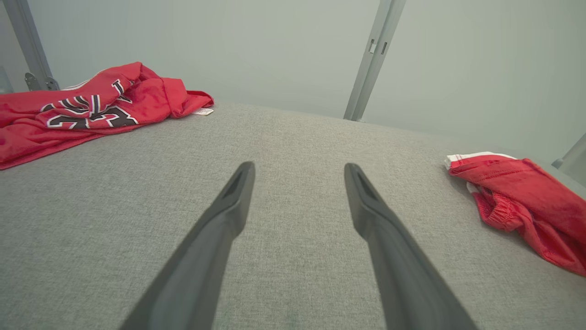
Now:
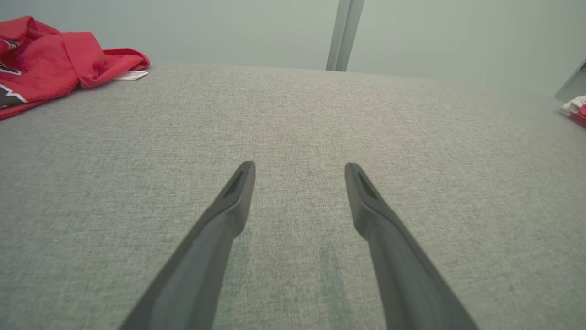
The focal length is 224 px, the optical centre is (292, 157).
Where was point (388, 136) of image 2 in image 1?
[379, 178]
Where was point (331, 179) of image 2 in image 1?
[334, 202]
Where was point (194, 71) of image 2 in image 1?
[244, 112]
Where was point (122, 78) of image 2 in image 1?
[196, 112]
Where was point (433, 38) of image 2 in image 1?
[443, 97]
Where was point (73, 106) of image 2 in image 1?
[167, 130]
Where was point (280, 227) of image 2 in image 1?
[298, 226]
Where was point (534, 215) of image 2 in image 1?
[475, 248]
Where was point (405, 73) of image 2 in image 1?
[415, 123]
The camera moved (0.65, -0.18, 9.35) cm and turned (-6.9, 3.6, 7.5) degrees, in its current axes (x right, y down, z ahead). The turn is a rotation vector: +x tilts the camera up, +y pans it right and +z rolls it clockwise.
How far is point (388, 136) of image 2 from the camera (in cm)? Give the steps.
Same point in image 1: (379, 178)
Lens distortion: small
Corrected for the turn = (379, 178) rotated by (6.9, -3.6, -7.5) degrees = (363, 141)
Parallax in x = 363 - 388 = -25 px
Pixels from centre = 363 - 292 = 71 px
Depth = (focal length · move right - pixels from centre · move ahead) / parallax = (224 · 0.65 - 71 · 9.35) / (-25) = (145.6 - 663.85) / (-25) = -518.25 / (-25) = 20.7 cm
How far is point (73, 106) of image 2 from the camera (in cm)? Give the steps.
Same point in image 1: (167, 130)
Lens distortion: too large to triangulate
Depth ≈ 20.6 cm
